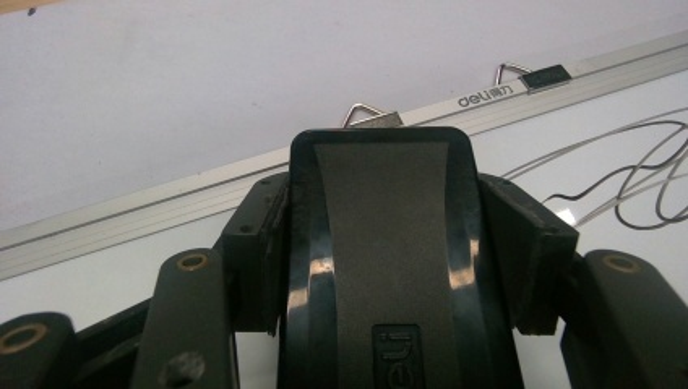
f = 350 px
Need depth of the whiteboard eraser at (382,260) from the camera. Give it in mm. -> ~75 millimeters
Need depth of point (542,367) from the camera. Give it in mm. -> ~87 millimeters
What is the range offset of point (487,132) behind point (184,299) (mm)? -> ~71 millimeters
